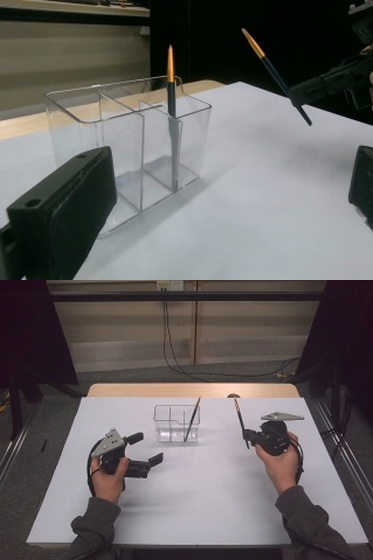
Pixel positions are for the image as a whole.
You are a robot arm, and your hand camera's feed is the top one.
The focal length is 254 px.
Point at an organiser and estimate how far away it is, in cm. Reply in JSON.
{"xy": [129, 144], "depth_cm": 17.9}
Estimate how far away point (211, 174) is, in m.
0.29
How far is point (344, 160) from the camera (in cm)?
37.0
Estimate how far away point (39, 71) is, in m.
1.33
